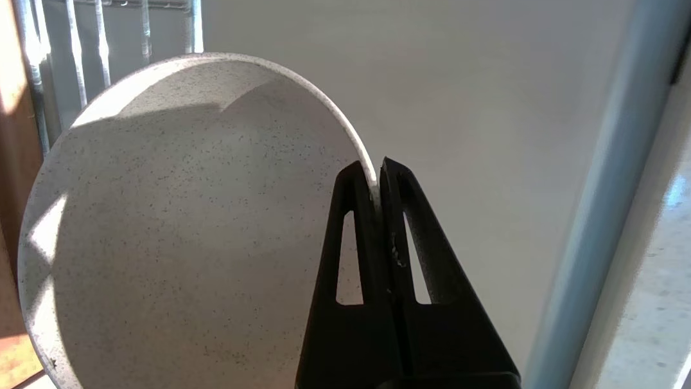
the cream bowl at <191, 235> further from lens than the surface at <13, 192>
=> Yes
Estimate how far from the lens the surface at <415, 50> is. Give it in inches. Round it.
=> 10
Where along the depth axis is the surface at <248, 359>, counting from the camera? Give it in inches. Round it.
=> 7
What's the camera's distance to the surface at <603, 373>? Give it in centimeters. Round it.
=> 26
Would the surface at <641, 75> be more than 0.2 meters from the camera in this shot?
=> Yes
